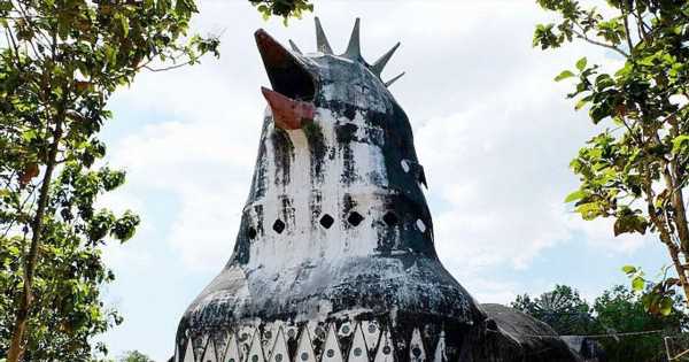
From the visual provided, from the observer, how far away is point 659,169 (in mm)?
6863

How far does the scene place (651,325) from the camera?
93.4 feet

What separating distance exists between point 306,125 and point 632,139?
333 cm

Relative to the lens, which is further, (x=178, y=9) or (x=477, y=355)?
(x=477, y=355)

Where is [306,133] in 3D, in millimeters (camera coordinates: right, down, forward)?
(-411, -503, 8492)

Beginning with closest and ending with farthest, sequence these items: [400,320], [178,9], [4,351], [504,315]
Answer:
[178,9]
[400,320]
[504,315]
[4,351]

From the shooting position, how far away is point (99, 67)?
7.92 meters

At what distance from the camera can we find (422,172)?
903 centimetres

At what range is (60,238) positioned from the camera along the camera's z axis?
39.2 feet

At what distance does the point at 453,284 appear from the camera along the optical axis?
25.8 feet

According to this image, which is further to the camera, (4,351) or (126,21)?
(4,351)

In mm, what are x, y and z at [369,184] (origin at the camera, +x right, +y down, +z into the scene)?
(257, 36, 8266)

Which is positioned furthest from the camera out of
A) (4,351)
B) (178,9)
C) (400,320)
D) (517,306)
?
(517,306)

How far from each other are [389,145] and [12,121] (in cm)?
398

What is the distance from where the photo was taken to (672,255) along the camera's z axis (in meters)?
6.75

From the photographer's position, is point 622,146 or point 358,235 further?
point 358,235

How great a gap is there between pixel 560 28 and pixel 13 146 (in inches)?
243

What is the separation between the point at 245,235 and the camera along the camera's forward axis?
8578 millimetres

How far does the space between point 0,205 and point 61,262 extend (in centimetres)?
117

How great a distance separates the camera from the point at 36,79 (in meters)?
7.79

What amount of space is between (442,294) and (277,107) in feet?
8.35

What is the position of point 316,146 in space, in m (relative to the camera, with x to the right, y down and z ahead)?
(-0.30, -0.37, 8.48)

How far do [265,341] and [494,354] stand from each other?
222cm
